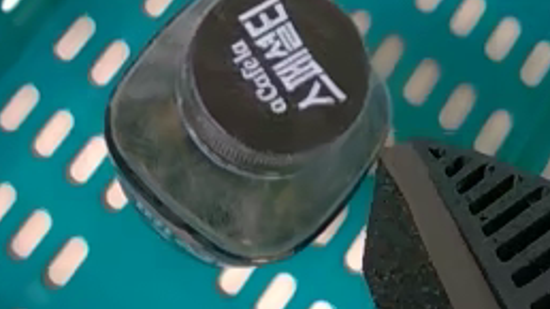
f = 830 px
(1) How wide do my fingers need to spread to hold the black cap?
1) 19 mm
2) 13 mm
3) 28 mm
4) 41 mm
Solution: 4
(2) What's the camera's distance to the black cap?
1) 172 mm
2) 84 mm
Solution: 1
